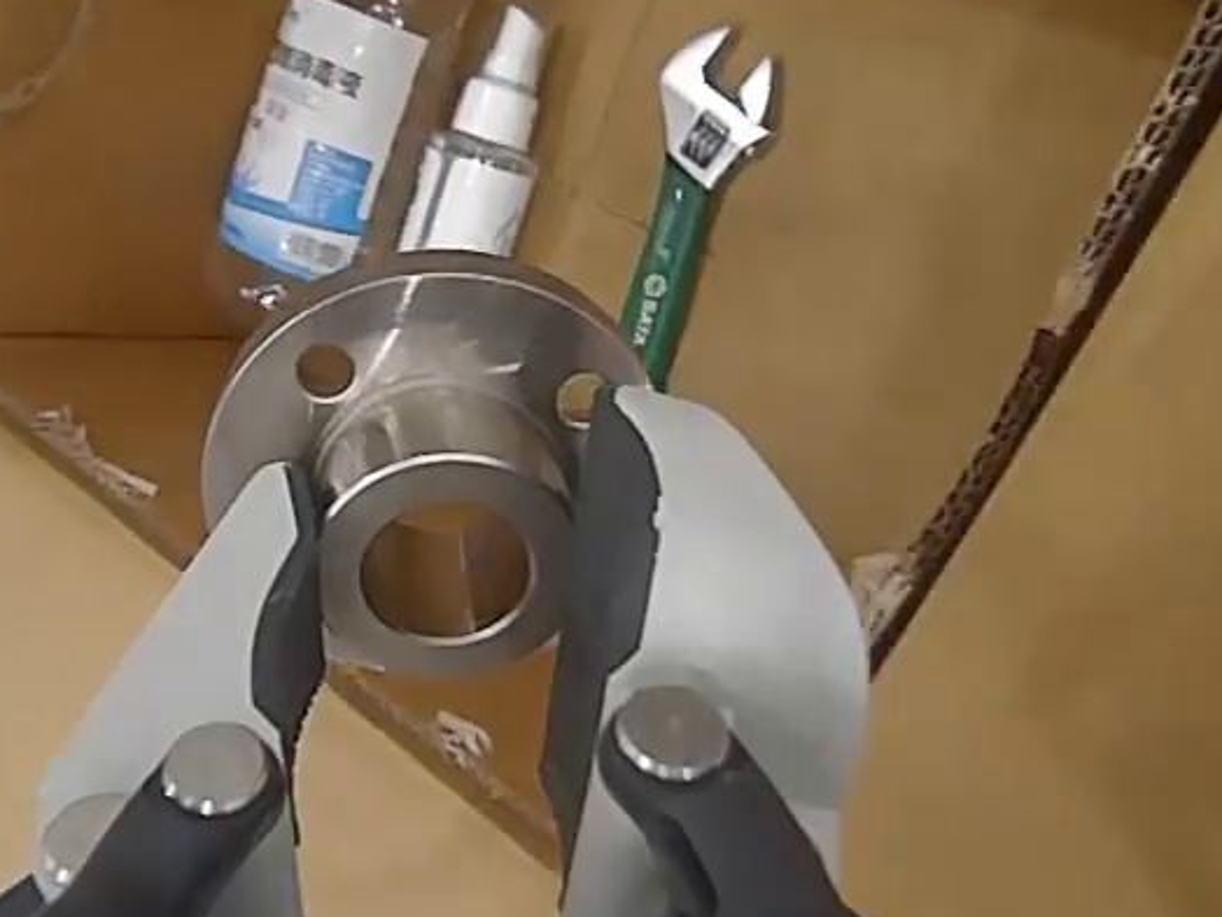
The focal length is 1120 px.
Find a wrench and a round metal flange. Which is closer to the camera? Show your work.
Wrench: pixel (710, 136), depth ≈ 35.7 cm
Round metal flange: pixel (409, 383), depth ≈ 12.8 cm
Comparison: 12.8 < 35.7
Answer: round metal flange
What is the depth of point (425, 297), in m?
0.128
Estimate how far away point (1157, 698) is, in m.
0.154
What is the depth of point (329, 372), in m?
0.132
